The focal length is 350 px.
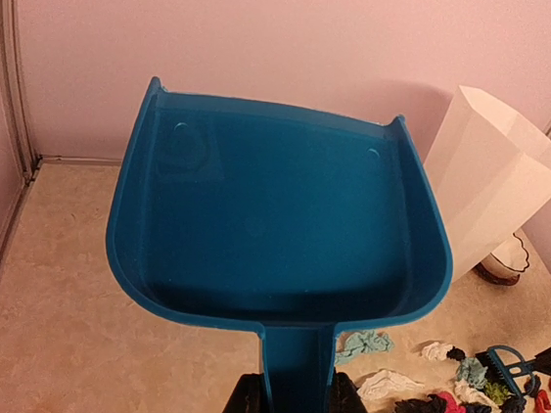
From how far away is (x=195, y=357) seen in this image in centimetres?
36.8

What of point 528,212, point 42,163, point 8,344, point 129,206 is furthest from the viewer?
point 42,163

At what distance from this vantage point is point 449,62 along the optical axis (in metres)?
0.548

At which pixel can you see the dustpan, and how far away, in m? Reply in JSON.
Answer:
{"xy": [277, 216], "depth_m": 0.128}

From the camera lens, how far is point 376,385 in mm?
391

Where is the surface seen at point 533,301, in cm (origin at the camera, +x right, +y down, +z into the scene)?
(55.6, 20.3, 57.9)

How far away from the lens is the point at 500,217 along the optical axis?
15.95 inches

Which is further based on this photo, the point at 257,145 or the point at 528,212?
the point at 528,212

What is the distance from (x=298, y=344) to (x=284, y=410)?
19 millimetres

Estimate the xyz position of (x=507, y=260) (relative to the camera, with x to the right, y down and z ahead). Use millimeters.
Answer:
(498, 114, 621)

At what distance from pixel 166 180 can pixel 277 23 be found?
1.399 ft

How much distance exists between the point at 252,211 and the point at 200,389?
0.997 ft

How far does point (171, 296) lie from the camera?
10.8cm

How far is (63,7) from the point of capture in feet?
1.213

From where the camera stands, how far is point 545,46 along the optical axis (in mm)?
534

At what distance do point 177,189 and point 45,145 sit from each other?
55.9 cm

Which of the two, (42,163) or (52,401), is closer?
(52,401)

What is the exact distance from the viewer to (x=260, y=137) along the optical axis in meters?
0.144
